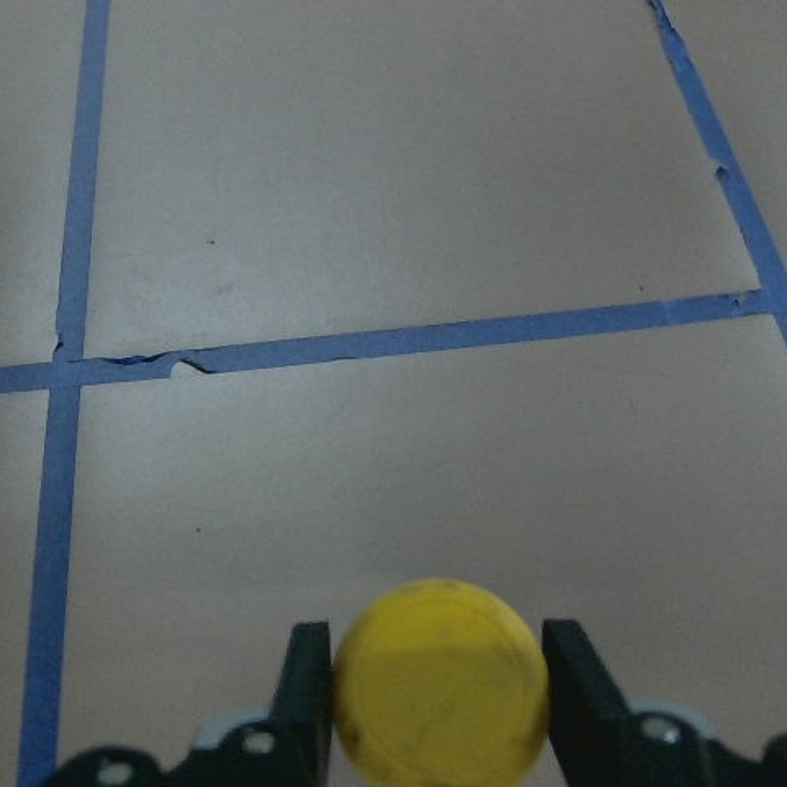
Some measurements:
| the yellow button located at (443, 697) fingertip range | 2.6 centimetres |
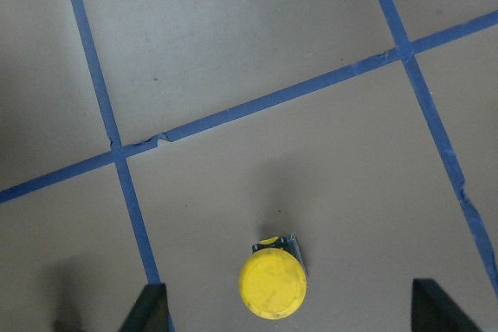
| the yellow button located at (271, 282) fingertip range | 7.0 centimetres |
